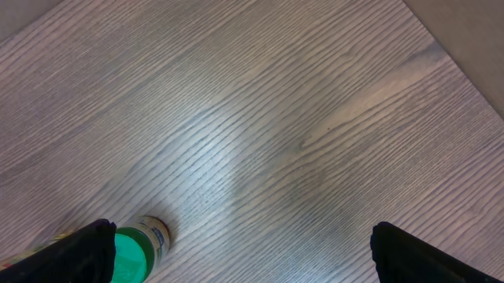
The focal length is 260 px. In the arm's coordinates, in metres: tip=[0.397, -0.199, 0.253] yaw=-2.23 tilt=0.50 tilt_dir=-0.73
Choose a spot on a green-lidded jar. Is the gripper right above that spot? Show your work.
Green-lidded jar: pixel (142, 237)
Going straight down, the gripper lands at: (243, 179)
Gap right in the image ~ -0.110 m
Gap up in the image ~ -0.057 m
Image right, in the arm's axes = (cos(yaw), sin(yaw)) = (cos(-2.23), sin(-2.23)) = (-0.612, -0.790)
Image up, in the arm's axes = (-sin(yaw), cos(yaw)) = (0.790, -0.612)
Move = gap right * image right + gap up * image up = -0.110 * (-0.612, -0.790) + (-0.057) * (0.790, -0.612) = (0.022, 0.122) m
Target = tip + move = (0.397, -0.199) + (0.022, 0.122) = (0.419, -0.077) m
Distance to move = sqrt(0.022**2 + 0.122**2) = 0.124 m
Lined up (within 0.02 m)? 0.124 >= 0.02, so no
